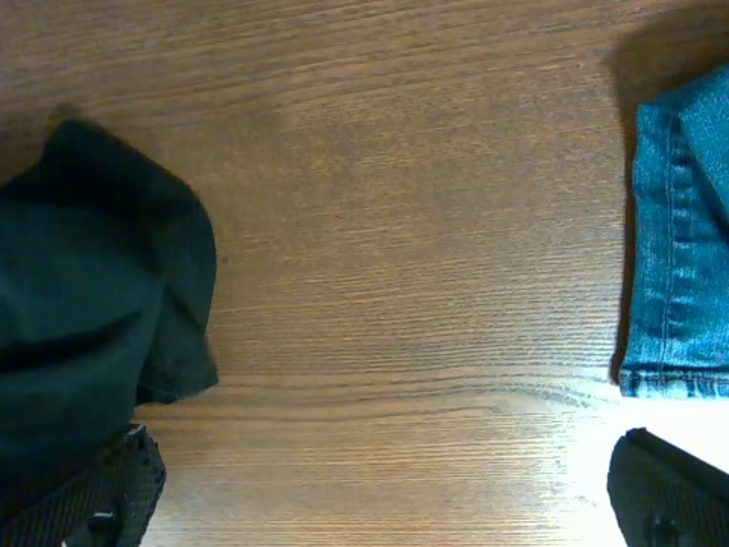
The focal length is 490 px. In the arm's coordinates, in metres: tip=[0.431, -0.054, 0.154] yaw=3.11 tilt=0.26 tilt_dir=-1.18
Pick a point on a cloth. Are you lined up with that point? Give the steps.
Cloth: pixel (59, 266)
Going straight down, the gripper lands at: (419, 281)
Gap right in the picture: about -0.146 m
Gap up in the picture: about 0.014 m
Picture right, in the arm's axes = (cos(yaw), sin(yaw)) = (cos(3.11), sin(3.11)) = (-1.000, 0.032)
Picture up, in the arm's axes = (-sin(yaw), cos(yaw)) = (-0.032, -1.000)
Move = gap right * picture right + gap up * picture up = -0.146 * (-1.000, 0.032) + 0.014 * (-0.032, -1.000) = (0.146, -0.019) m
Target = tip + move = (0.431, -0.054) + (0.146, -0.019) = (0.577, -0.073) m
Length of the move = sqrt(0.146^2 + (-0.019)^2) = 0.147 m
Lined up (within 0.02 m)? 0.147 >= 0.02, so no
